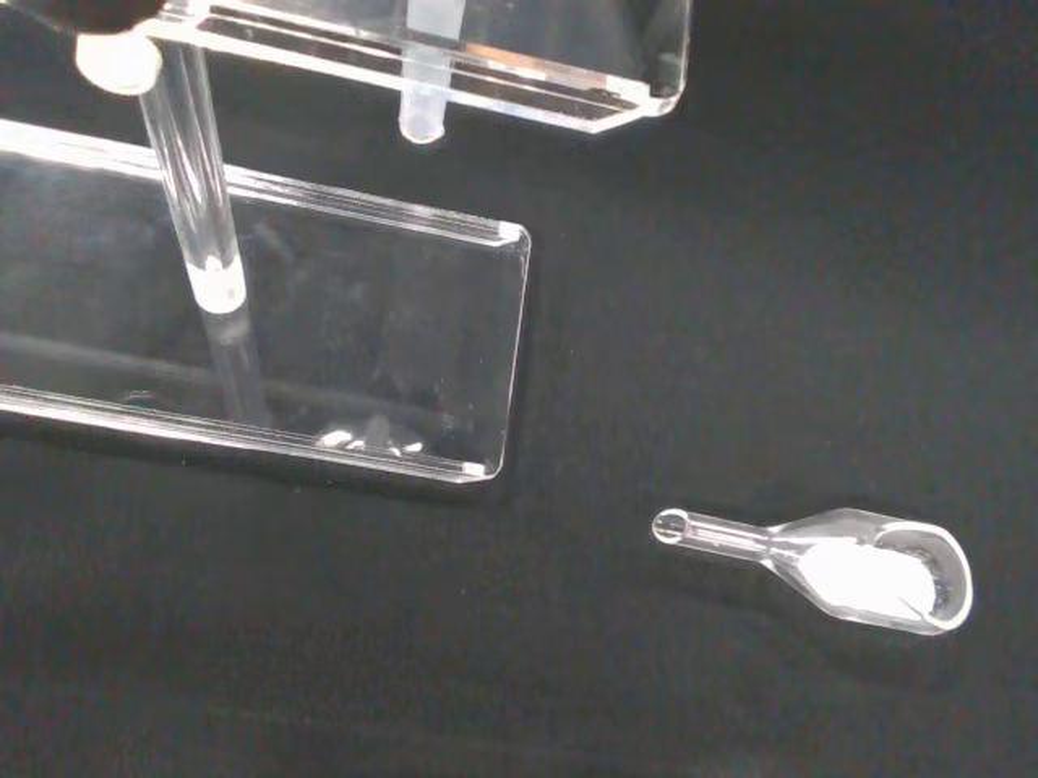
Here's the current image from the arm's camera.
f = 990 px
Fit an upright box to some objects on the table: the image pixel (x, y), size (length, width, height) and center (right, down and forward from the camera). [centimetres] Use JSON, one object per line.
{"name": "clear scoop with white powder", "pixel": [853, 564], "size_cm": [10.5, 3.3, 1.8], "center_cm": [9.8, 5.6, 32.7]}

